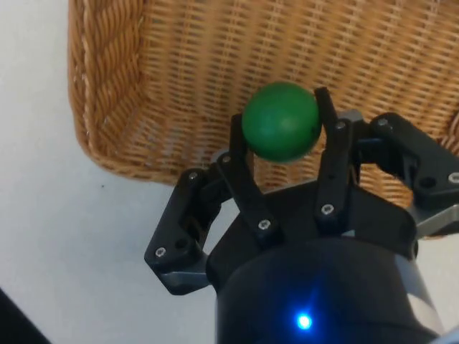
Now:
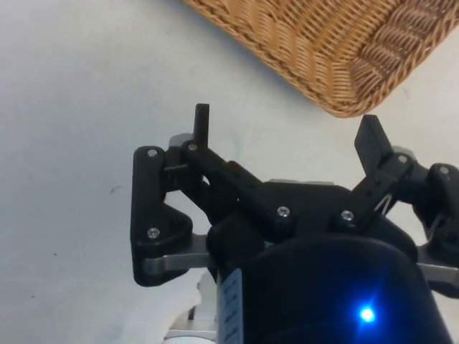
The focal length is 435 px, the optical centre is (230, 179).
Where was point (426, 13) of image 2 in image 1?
out of view
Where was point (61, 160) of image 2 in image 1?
[160, 303]
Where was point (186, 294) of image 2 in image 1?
out of view
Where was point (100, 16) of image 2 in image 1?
[143, 194]
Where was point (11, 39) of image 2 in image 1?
[78, 231]
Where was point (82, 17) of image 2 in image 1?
[127, 199]
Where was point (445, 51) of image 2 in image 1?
out of view
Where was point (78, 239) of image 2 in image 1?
out of view
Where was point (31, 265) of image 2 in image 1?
out of view
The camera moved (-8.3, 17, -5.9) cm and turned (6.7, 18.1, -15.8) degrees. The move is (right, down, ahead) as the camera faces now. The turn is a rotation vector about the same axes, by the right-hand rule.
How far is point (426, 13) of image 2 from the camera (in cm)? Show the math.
In image 1: out of view, so can't triangulate
Estimated depth: about 38.6 cm
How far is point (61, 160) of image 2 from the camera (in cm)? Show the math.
In image 1: (160, 303)
Lens distortion: small
With the camera's turn undone = (160, 303) rotated by (-6.7, -18.1, 15.8) degrees = (-45, 330)
Shift in y = 330 - 160 = 170 px
Pixels from centre = 330 - 179 = 151 px
Depth = (focal length * move down - pixels from centre * move ahead) / shift = (435 * 17 - 151 * (-5.9)) / 170 = (7395 - (-890.9)) / 170 = 8285.9 / 170 = 48.7 cm
